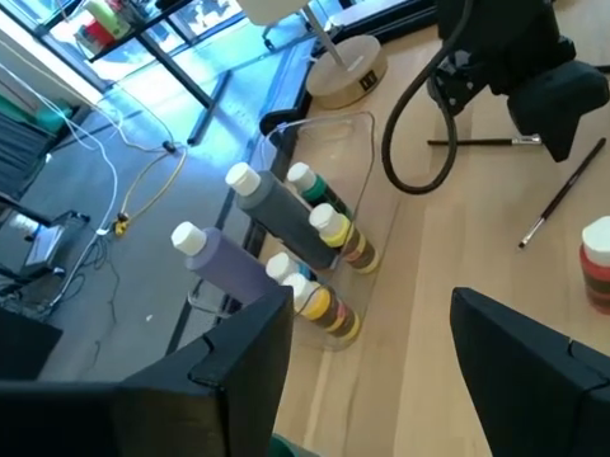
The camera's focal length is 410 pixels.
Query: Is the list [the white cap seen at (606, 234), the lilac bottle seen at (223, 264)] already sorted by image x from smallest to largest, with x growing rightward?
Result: no
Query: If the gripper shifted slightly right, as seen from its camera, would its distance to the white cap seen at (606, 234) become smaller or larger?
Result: smaller
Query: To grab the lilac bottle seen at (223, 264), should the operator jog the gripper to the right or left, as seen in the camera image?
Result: left
